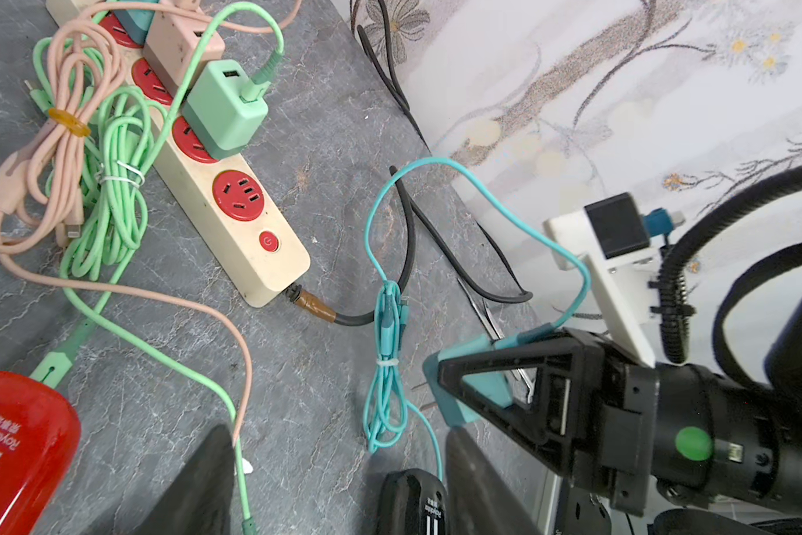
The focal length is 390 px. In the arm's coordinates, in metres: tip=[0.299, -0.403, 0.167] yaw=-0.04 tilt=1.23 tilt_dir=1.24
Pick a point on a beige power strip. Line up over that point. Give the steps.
Beige power strip: at (260, 252)
Spot straight below the gripper: (149, 499)
Error right in the picture ≈ 0.023 m
Error up in the picture ≈ 0.128 m
Picture right, in the arm's axes = (cos(yaw), sin(yaw)) = (cos(-0.04), sin(-0.04)) = (0.999, -0.040)
Picture up, in the arm's axes = (-sin(yaw), cos(yaw)) = (0.040, 0.999)
Move = error right × picture right + error up × picture up = 0.023 × (0.999, -0.040) + 0.128 × (0.040, 0.999) = (0.028, 0.127) m
New position = tip + move = (0.299, -0.403) + (0.028, 0.127) = (0.327, -0.276) m
Distance to move = √(0.028² + 0.127²) = 0.130 m
Lined up before the move (within 0.02 m)? 0.130 ≥ 0.02, so no
